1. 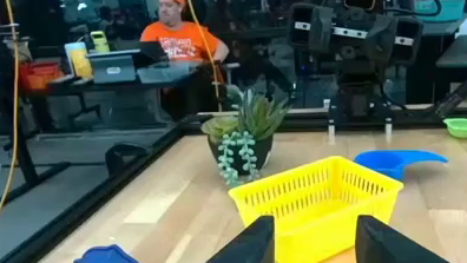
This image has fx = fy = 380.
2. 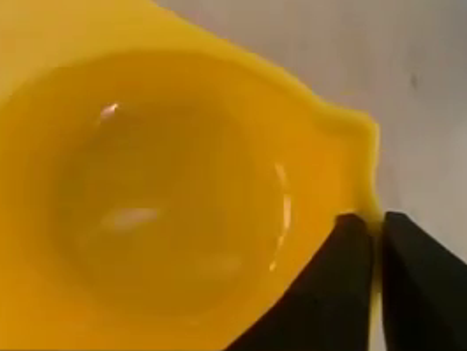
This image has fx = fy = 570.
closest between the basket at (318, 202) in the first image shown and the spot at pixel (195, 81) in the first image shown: the basket at (318, 202) in the first image shown
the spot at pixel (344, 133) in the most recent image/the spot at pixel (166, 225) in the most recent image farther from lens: the spot at pixel (166, 225) in the most recent image
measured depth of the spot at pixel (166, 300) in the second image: 14.8 centimeters
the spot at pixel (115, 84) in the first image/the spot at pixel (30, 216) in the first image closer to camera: the spot at pixel (115, 84) in the first image
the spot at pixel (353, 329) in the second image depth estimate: 6.4 centimeters
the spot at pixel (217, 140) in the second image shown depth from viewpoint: 14.2 centimeters
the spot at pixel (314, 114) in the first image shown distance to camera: 78.9 centimeters
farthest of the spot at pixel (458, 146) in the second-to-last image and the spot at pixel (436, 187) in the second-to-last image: the spot at pixel (458, 146) in the second-to-last image
